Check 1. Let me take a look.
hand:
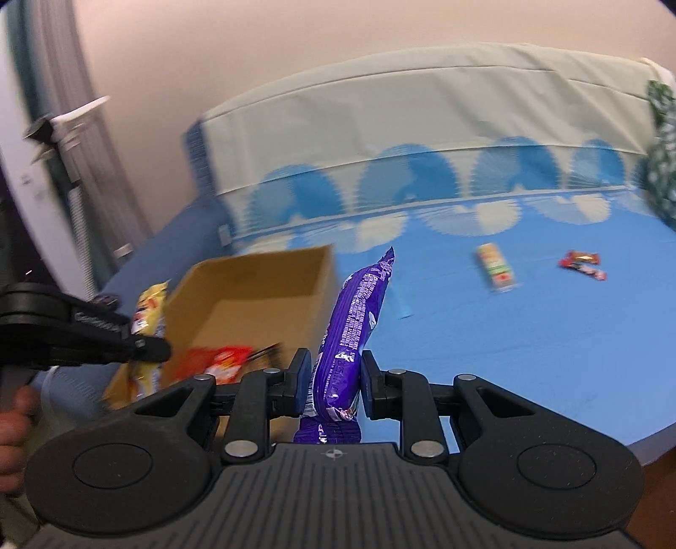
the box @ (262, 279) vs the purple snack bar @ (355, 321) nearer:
The purple snack bar.
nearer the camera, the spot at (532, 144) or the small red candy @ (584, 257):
The small red candy @ (584, 257).
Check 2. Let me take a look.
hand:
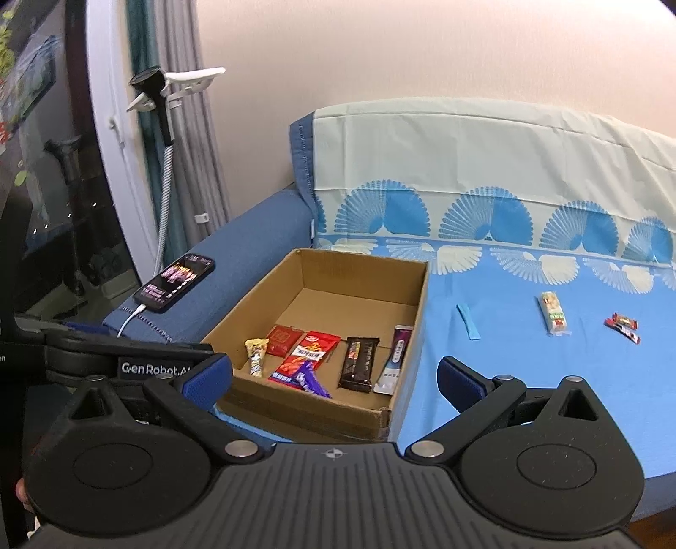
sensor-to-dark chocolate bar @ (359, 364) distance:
473 mm.
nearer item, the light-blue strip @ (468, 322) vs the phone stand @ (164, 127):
The light-blue strip.
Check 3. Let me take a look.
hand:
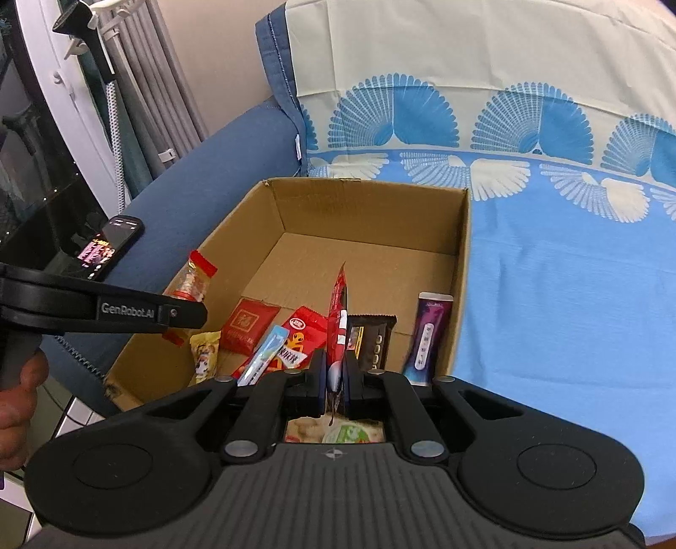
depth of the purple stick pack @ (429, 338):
301 mm.
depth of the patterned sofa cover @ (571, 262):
364 mm.
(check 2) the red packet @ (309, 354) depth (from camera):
511 mm.
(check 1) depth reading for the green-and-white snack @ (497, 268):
516 mm.
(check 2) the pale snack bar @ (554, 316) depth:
529 mm.
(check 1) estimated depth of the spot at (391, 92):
649 mm.
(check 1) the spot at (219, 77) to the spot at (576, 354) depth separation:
418 mm.
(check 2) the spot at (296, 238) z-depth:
792 mm.
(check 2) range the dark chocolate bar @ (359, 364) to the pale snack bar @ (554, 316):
415 mm.
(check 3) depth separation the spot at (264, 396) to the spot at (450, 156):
491 mm.
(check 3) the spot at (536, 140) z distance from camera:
482 mm.
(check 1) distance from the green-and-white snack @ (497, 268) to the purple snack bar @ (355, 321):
469 mm.
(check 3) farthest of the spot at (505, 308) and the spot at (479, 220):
The spot at (479, 220).
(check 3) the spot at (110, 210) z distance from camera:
900 mm.
